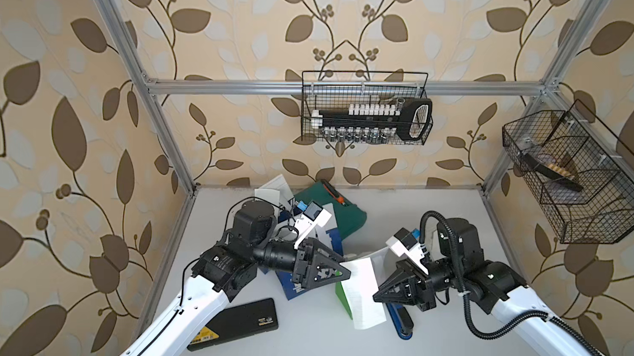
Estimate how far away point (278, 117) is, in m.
1.019
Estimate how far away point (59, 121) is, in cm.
64.2
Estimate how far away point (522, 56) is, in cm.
87.6
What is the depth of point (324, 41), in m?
0.846
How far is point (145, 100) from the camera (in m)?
0.948
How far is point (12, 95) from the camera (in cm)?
55.1
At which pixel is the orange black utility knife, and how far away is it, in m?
(326, 184), 1.102 m
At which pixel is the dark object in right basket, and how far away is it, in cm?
(566, 182), 78.1 cm
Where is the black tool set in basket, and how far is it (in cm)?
(410, 118), 84.9 cm
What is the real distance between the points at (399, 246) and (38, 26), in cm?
81.9
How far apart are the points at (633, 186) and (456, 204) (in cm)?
55.0
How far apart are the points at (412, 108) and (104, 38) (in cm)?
81.1
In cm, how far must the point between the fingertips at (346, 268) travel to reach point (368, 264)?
4.2
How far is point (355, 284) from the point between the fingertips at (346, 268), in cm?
4.2
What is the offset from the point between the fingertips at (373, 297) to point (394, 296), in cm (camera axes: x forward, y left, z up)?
0.9, -4.3, 0.0
